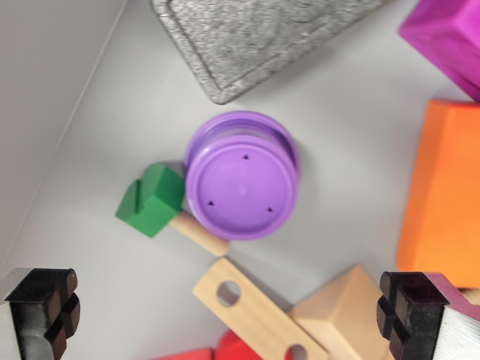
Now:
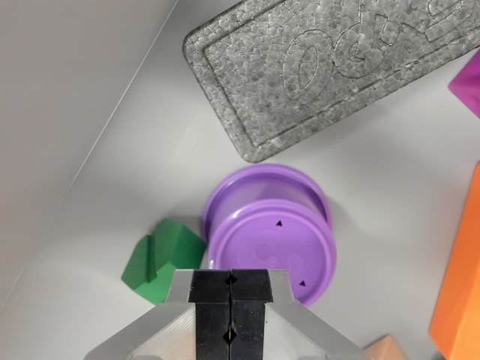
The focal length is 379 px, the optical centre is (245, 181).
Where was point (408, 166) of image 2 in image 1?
[366, 106]
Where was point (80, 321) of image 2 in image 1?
[83, 260]
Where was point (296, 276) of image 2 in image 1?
[263, 203]
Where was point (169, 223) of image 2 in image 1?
[153, 166]
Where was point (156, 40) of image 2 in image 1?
[131, 1]
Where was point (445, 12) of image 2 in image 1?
out of view
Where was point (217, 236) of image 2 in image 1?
[193, 170]
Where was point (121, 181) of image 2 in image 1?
[110, 132]
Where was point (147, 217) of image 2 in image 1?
[135, 163]
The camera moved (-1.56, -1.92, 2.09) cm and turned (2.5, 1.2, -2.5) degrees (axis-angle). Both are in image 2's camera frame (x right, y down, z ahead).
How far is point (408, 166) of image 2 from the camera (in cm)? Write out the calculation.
In image 1: (366, 106)
Lens distortion: small
With the camera's turn undone = (366, 106) rotated by (-2.5, -1.2, 2.5) degrees = (359, 129)
Shift in x = 359 - 408 = -49 px
Pixels from centre = 359 - 245 = 114 px
Depth = (focal length * move right - pixels from centre * move ahead) / shift = (379 * (-1.56) - 114 * 2.09) / (-49) = (-591.24 - 238.26) / (-49) = -829.5 / (-49) = 16.9 cm
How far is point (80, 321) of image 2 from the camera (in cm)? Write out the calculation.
In image 1: (83, 260)
Lens distortion: small
With the camera's turn undone = (83, 260) rotated by (-2.5, -1.2, 2.5) degrees = (68, 271)
Shift in y = 271 - 321 = -50 px
Pixels from centre = 271 - 181 = 90 px
Depth = (focal length * move down - pixels from centre * move ahead) / shift = (379 * (-1.92) - 90 * 2.09) / (-50) = (-727.68 - 188.1) / (-50) = -915.78 / (-50) = 18.3 cm
